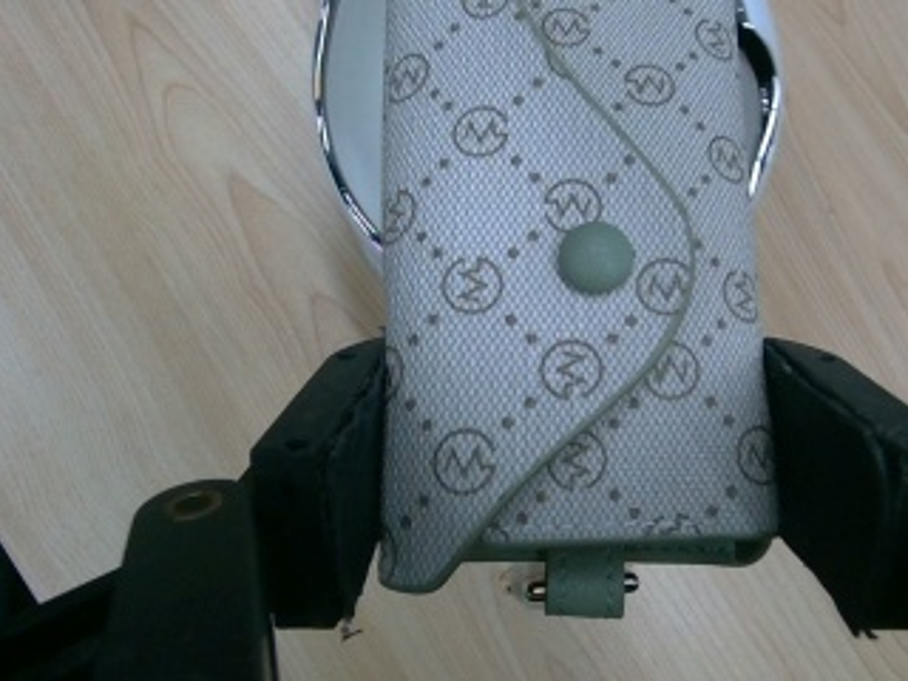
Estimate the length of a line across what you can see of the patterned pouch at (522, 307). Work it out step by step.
Physical size ~ 5.2 cm
Edge pixels: (390, 307), (756, 307)
Size in pixels = 756 - 390 = 366 px
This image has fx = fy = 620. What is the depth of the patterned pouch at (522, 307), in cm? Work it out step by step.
Distance = focal length * physical size / size in pixels = 620 * 5.2 / 366 = 8.8 cm
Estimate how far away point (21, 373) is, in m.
0.21
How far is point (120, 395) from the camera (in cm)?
21.8
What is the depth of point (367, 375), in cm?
8.3
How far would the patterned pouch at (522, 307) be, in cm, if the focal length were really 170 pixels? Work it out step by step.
Distance = focal length * physical size / size in pixels = 170 * 5.2 / 366 = 2.4 cm
